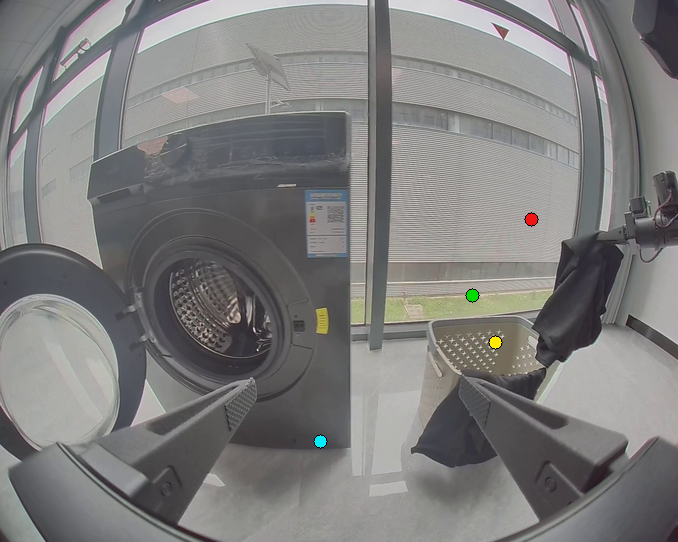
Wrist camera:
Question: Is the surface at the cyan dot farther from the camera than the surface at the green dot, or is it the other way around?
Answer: surface at the green dot

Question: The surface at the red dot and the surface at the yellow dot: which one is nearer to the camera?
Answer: surface at the yellow dot

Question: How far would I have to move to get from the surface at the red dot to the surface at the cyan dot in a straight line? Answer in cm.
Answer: 149

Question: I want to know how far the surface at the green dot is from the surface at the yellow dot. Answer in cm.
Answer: 55

